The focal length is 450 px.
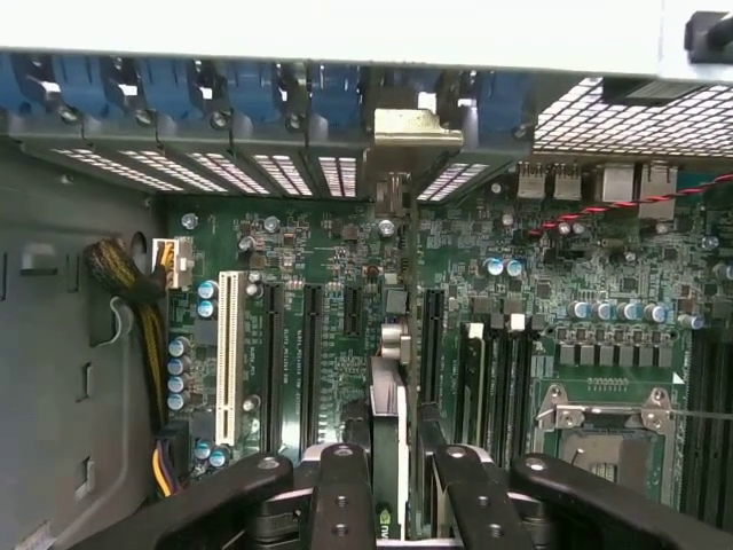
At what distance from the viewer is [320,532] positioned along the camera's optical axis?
0.238 ft

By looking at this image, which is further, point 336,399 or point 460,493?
point 336,399

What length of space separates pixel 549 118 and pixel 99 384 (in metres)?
0.199

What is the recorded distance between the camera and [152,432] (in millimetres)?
232

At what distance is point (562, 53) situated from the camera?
8.1 centimetres

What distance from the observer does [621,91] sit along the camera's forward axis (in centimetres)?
9.9

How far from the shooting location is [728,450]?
0.777 feet

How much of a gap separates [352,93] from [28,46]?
0.064 meters

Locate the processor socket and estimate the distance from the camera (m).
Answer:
(601, 431), 0.235 m

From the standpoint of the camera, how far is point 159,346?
0.220 metres

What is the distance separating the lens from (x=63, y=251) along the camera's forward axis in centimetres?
15.8

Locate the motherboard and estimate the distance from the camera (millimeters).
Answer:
[320, 245], 231 millimeters

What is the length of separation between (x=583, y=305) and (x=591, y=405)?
0.180 feet

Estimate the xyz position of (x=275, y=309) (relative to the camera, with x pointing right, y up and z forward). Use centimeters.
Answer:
(-4.5, -1.5, 22.5)

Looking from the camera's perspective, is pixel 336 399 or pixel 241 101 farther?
pixel 336 399

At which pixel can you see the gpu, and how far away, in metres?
(387, 400), 0.140 metres

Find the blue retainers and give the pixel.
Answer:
(331, 97)

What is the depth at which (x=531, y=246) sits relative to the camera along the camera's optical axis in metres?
0.232

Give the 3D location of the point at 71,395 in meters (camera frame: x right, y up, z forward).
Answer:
(-0.109, -0.043, 0.166)

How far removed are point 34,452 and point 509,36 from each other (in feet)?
0.594

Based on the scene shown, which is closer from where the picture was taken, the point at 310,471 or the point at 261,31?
the point at 261,31
